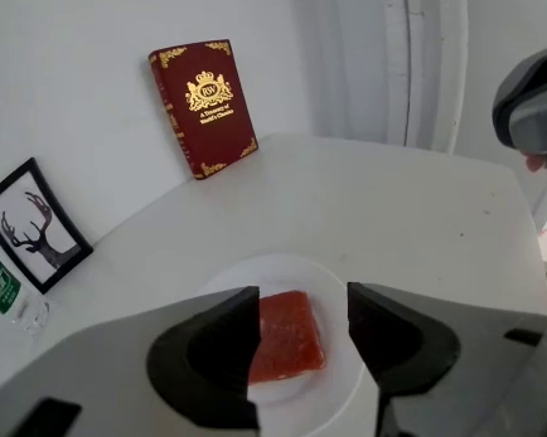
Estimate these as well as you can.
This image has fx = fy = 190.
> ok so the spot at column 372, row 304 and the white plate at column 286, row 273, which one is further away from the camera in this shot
The white plate at column 286, row 273
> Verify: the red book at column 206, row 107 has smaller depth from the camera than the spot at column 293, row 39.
Yes
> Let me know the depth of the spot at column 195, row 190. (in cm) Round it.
37 cm
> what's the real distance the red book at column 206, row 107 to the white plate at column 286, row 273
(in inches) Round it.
14 in
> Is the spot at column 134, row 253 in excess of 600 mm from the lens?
No
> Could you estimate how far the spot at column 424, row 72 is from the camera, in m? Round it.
0.37 m
